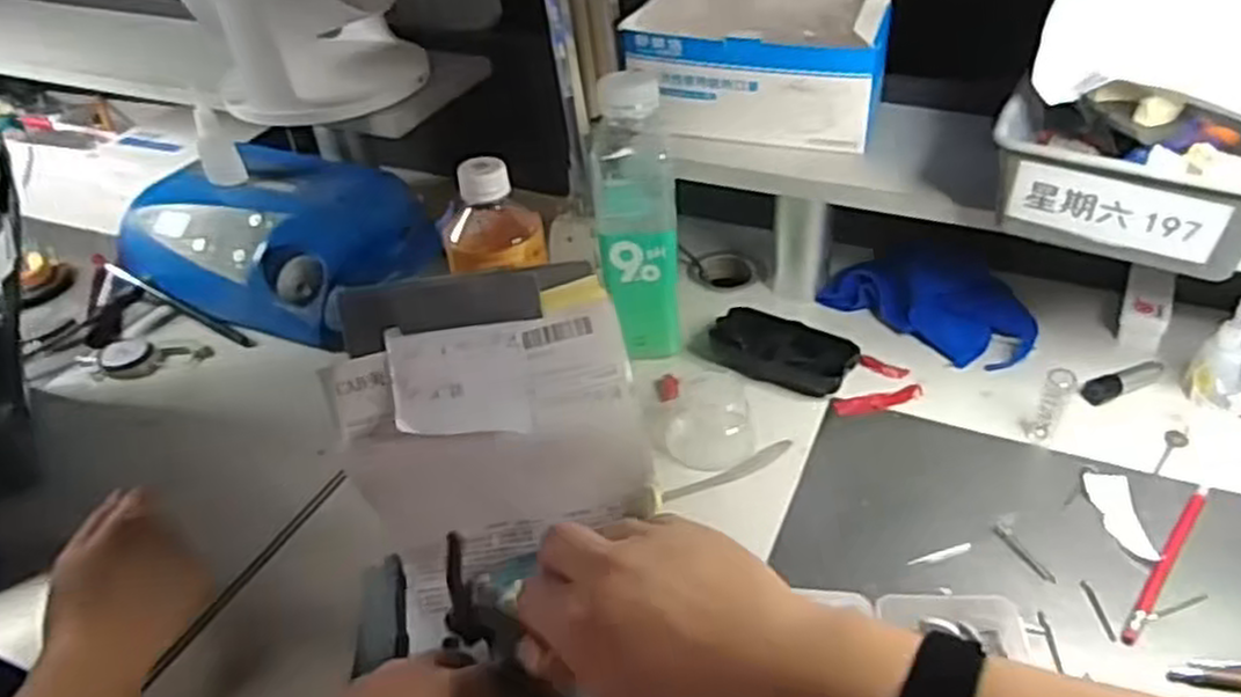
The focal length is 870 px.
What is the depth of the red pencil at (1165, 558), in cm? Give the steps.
Edge pixels: (1202, 488), (1126, 645)
Actual span across the view ≈ 10.4 cm
Apparent span = √((1202 − 1126)² + (645 − 488)²) = 174 px
Depth = focal length × actual span ÷ apparent span = 870 × 10.4 ÷ 174 = 52.0 cm
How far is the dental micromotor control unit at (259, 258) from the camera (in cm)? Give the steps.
Edge pixels: (138, 196), (430, 271)
Actual span across the view ≈ 26.5 cm
Apparent span = √((430 − 138)² + (271 − 196)²) = 301 px
Depth = focal length × actual span ÷ apparent span = 870 × 26.5 ÷ 301 = 76.6 cm
